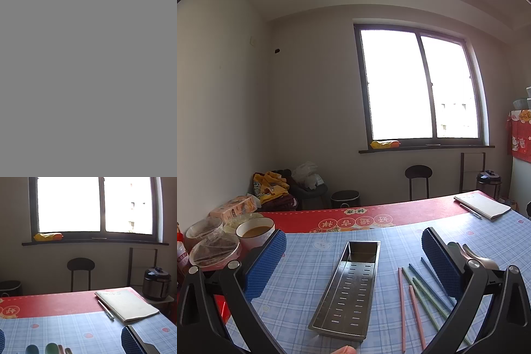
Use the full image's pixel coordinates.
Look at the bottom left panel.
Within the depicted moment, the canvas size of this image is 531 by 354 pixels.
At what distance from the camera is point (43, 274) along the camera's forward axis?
1413 millimetres

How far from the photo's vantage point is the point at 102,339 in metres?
0.427

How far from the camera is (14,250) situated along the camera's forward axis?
1.300m

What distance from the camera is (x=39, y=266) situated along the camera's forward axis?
54.70 inches

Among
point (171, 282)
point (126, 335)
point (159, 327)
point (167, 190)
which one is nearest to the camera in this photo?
point (126, 335)

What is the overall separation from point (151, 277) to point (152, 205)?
0.929 metres

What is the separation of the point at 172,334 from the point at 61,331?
36.5 cm

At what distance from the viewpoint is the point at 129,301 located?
0.665 meters

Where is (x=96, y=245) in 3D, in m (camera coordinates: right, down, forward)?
(0.081, -0.191, 1.501)

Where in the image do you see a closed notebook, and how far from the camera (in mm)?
[126,305], 625 mm

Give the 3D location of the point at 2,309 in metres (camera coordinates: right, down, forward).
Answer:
(-0.350, 0.177, 0.565)

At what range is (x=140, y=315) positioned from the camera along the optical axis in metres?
0.539

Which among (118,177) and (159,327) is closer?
(159,327)

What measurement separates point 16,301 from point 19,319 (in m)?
0.165

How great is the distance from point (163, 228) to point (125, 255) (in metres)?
0.599

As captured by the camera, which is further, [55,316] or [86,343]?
[55,316]

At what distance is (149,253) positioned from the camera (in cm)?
166.8

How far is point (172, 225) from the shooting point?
1669mm
